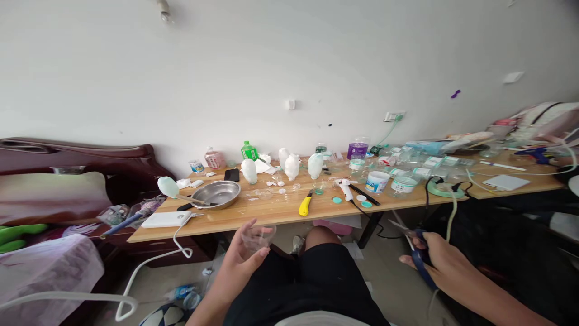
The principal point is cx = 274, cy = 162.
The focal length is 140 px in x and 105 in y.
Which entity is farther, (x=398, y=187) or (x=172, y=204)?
(x=172, y=204)

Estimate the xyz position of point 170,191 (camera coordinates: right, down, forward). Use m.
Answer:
(-0.443, 0.162, 0.611)

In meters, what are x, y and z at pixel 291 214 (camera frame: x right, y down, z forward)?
(0.060, 0.238, 0.502)

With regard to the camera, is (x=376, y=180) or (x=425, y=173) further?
(x=425, y=173)

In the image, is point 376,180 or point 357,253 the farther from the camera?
point 357,253

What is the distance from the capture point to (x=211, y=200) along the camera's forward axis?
0.63m

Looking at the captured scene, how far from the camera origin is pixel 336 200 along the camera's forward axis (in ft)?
1.81

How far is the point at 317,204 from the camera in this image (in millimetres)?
538

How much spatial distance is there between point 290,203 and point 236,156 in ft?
1.92

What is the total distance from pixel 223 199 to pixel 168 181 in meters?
0.25

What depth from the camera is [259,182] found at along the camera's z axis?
72.5 cm

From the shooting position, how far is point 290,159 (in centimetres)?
63.4

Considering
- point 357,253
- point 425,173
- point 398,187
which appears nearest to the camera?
point 398,187

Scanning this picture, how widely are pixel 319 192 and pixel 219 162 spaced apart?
608 millimetres

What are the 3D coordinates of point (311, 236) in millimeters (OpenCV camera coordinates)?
(160, 421, 621)

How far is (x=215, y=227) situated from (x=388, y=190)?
0.68m

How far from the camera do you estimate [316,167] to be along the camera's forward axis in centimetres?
65.0

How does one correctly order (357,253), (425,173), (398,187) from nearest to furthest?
1. (398,187)
2. (425,173)
3. (357,253)

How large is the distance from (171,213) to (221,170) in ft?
1.33

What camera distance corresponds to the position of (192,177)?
832 millimetres

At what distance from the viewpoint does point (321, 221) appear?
3.142ft

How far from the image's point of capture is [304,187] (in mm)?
649

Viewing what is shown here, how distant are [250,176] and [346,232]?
884 millimetres
